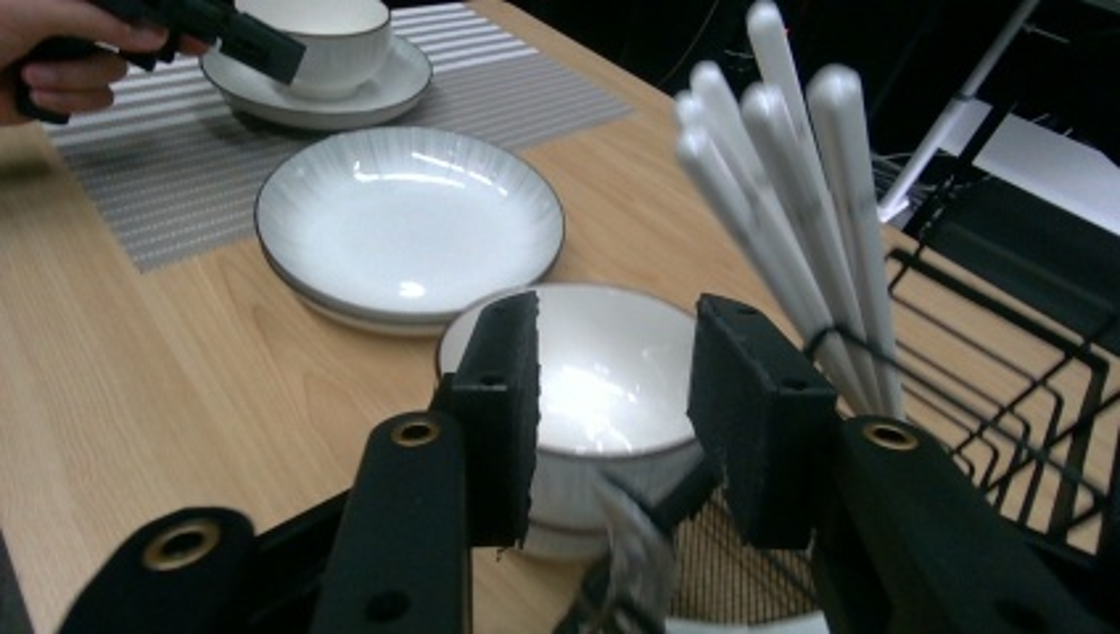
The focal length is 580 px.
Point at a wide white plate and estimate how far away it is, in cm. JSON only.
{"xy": [410, 217], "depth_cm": 38.5}
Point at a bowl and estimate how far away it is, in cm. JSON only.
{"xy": [616, 334], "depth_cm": 25.4}
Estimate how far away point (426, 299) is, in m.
0.337
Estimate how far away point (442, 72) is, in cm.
56.8
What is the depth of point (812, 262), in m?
0.146
